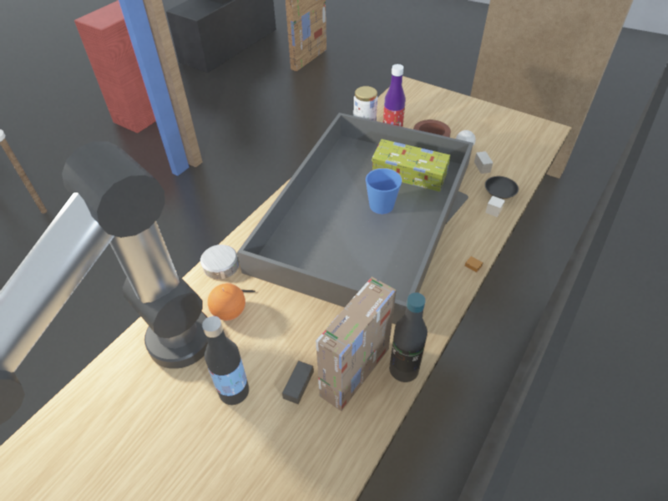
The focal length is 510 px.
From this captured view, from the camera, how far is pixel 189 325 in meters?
0.975

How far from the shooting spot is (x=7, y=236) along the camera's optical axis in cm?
242.1

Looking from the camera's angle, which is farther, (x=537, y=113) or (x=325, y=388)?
(x=537, y=113)

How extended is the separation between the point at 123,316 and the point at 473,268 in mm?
1520

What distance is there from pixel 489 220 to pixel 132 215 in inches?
35.22

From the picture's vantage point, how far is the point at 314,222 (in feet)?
4.287

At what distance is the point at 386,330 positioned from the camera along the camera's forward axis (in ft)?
3.192

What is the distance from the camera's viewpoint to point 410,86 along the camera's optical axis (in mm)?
1752

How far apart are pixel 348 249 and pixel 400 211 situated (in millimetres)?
190

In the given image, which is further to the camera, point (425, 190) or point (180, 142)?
point (180, 142)

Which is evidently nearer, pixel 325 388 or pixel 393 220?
pixel 325 388

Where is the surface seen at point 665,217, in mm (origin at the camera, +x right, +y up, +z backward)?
(1594, 158, -2457)

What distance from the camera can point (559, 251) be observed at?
2316 mm

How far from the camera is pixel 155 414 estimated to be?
96.8 centimetres

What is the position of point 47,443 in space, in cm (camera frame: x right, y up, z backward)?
(-52.3, -35.3, -93.3)

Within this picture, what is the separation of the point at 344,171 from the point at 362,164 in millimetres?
60

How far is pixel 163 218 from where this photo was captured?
249.3 centimetres

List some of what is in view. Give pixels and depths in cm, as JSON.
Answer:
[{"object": "bowl", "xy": [501, 187], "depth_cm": 138.8}, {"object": "block", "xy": [298, 382], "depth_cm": 98.0}, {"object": "jar", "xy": [366, 103], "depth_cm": 147.6}]
